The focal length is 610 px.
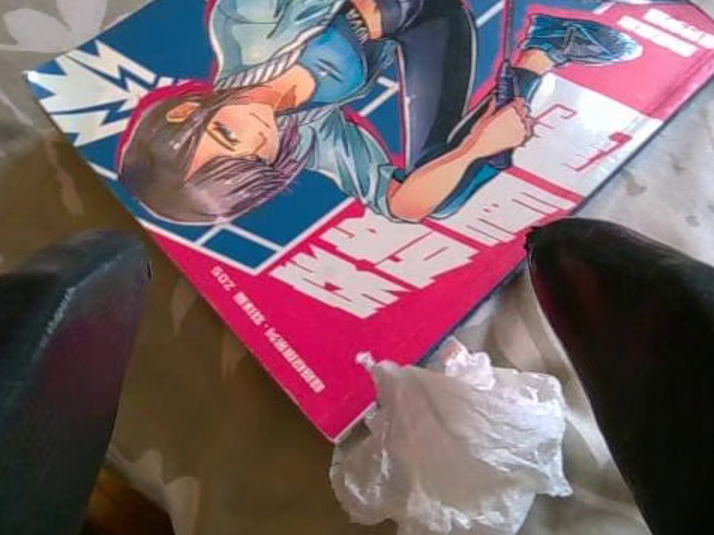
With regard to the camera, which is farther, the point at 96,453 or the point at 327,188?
the point at 327,188

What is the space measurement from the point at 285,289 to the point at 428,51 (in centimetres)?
10.3

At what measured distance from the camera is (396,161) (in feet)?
0.68

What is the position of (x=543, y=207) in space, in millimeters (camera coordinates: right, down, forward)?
(62, -20, 205)

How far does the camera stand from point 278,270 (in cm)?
19.0

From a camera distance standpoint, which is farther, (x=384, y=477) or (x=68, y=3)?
(x=68, y=3)

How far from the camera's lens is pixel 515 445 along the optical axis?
0.505 ft

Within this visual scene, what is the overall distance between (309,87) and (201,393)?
0.11m

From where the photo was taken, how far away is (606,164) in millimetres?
213

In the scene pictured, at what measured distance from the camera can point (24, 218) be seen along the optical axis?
211mm

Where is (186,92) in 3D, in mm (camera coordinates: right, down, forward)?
(-59, -60, 203)

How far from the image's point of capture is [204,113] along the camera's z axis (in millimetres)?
202

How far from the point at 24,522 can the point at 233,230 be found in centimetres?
13.6

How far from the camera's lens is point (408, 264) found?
7.67 inches

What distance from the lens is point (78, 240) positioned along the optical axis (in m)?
0.09

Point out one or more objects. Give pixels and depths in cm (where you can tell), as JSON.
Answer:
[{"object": "crumpled white tissue", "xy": [458, 447]}, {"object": "comic book", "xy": [390, 143], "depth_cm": 20.7}]

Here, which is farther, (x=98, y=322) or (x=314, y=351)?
(x=314, y=351)

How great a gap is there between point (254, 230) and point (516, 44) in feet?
0.40
